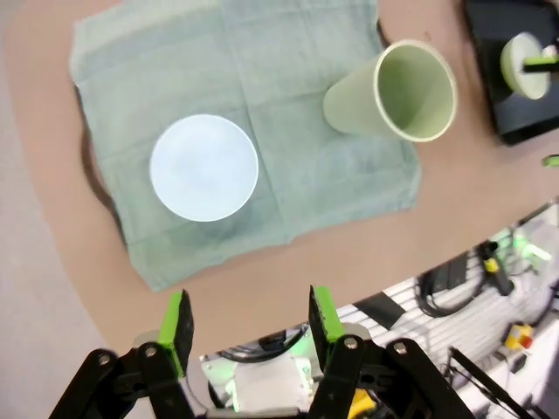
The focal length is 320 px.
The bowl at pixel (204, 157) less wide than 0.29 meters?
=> yep
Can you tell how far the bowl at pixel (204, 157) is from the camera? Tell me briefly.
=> Along the camera's viewing axis, the bowl at pixel (204, 157) is 0.349 meters out.
